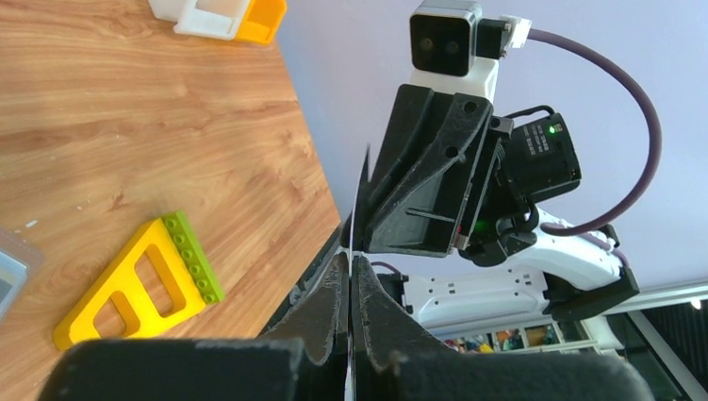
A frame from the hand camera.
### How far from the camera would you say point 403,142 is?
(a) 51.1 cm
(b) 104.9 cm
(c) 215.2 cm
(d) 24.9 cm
d

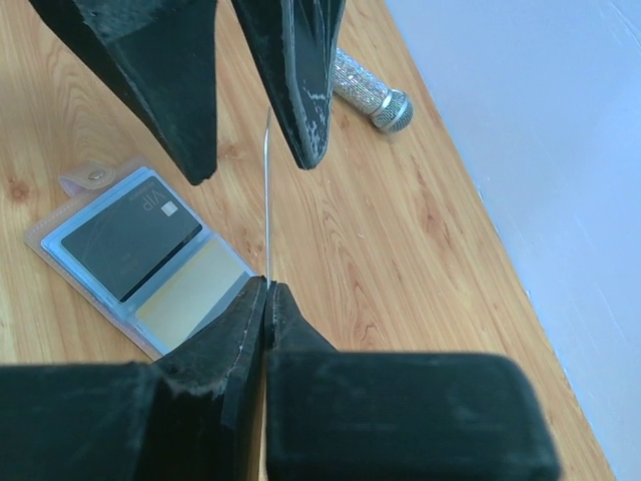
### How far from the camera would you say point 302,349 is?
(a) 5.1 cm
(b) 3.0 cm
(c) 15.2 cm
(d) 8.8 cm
d

